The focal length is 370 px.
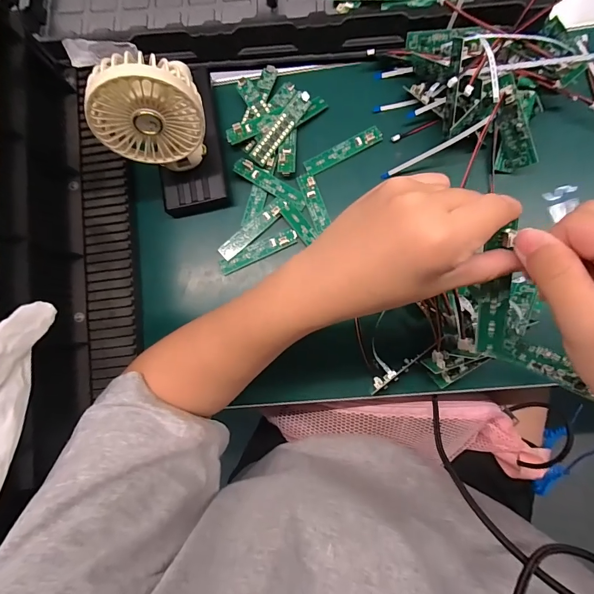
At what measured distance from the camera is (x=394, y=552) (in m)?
0.229

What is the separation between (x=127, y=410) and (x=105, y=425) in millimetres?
16

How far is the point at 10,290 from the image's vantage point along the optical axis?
285 millimetres

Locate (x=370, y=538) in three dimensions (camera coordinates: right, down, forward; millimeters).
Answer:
(46, 153, 230)

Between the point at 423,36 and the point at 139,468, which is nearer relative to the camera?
the point at 139,468

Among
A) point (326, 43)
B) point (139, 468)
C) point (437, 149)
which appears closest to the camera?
point (139, 468)

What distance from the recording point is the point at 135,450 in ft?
0.754

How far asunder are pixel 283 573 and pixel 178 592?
2.10 inches

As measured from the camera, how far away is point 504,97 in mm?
317

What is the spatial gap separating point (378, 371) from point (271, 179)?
0.222 metres

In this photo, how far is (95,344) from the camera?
14.06 inches

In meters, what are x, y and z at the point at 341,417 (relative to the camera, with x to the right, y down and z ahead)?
(0.049, 0.132, 0.401)

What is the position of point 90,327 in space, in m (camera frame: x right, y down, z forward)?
(-0.203, 0.030, 0.360)

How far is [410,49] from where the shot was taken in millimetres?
357

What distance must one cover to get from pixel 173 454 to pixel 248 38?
399mm

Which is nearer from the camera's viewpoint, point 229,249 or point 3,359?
point 3,359

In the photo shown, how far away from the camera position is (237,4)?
40.4cm

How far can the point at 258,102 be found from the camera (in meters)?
0.385

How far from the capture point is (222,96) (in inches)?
15.84

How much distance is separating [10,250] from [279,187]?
0.239 metres

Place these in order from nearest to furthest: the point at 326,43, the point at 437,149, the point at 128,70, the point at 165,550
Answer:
the point at 165,550 < the point at 128,70 < the point at 437,149 < the point at 326,43

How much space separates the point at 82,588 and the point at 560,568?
304 millimetres

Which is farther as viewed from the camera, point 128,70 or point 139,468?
point 128,70
